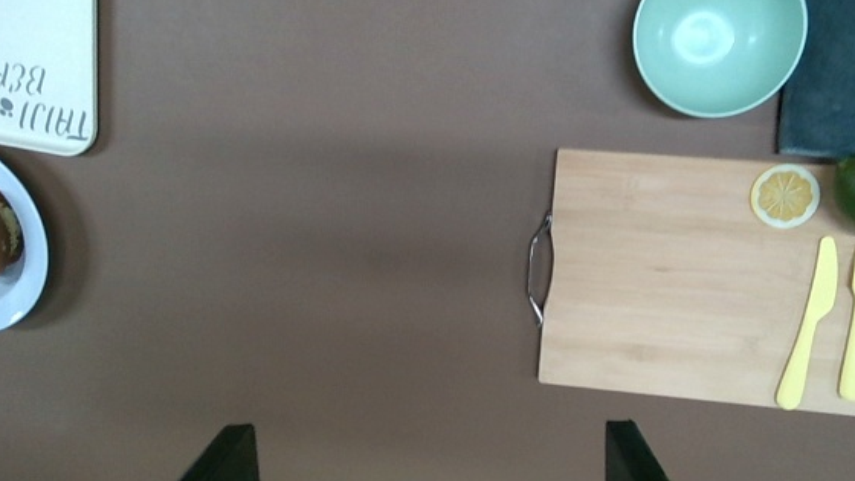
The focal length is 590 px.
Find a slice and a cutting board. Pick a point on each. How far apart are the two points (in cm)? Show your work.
Slice: pixel (785, 194), depth ~ 52.6 cm
Cutting board: pixel (677, 296), depth ~ 56.1 cm
Offset across the image ~ 12.9 cm
Depth offset = 56.1 - 52.6 = 3.5 cm
Total distance = sqrt(offset across the image**2 + depth offset**2) = sqrt(12.9**2 + 3.5**2) = 13.4 cm
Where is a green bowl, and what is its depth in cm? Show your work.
Pixel: (721, 19)
Edge pixels: (634, 29), (806, 29)
Apparent span = 806 - 634 = 172 px
Real span ~ 13.3 cm
Depth = focal length * real span / apparent span = 590 * 13.3 / 172 = 45.6 cm
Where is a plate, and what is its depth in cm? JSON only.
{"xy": [12, 293], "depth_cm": 63.1}
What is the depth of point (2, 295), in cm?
63.5
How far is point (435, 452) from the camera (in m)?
0.64
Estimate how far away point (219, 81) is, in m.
0.58
